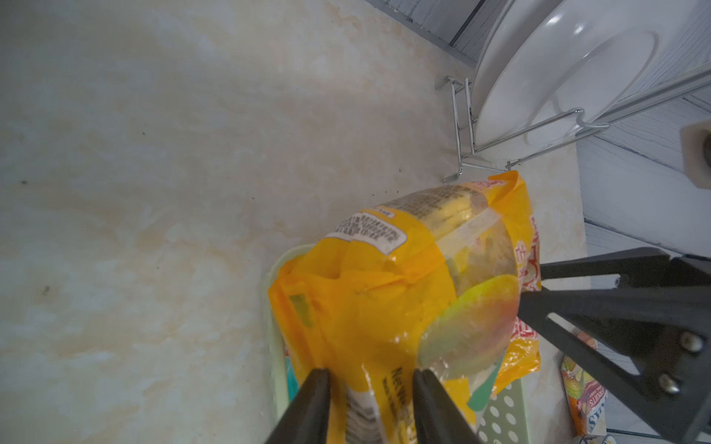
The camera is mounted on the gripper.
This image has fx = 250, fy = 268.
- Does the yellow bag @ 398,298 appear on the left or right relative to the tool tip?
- Right
